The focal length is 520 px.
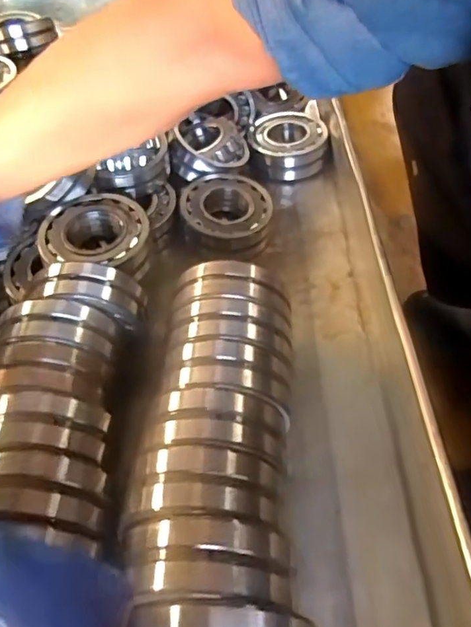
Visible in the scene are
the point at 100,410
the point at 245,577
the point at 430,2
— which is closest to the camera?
the point at 430,2

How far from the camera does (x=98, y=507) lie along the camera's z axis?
381 millimetres

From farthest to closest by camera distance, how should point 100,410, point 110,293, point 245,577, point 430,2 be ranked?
point 110,293 > point 100,410 > point 245,577 > point 430,2

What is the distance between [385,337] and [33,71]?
428 millimetres

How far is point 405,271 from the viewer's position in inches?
32.05

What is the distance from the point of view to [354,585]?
0.44 m

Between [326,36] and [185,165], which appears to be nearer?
[326,36]

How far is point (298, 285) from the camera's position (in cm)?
62.1

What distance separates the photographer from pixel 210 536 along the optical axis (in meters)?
0.35

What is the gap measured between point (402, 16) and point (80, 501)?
357 millimetres

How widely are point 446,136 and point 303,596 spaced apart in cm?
39.0

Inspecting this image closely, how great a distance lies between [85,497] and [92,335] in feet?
0.41

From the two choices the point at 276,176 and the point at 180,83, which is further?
the point at 276,176

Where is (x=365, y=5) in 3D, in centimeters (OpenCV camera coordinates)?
(6.5, -15.2, 23.4)

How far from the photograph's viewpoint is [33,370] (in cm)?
41.0

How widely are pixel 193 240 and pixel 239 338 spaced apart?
0.24 metres

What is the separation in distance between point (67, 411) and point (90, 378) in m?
0.03

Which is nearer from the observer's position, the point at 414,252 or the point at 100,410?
the point at 100,410

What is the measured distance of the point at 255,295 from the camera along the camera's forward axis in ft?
1.52

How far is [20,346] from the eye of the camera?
42.2 centimetres

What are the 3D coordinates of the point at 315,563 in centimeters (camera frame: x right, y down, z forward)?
(6.0, 18.5, 44.6)

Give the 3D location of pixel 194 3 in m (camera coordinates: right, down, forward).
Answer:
(-0.025, -0.187, 0.284)

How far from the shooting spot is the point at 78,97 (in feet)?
1.02
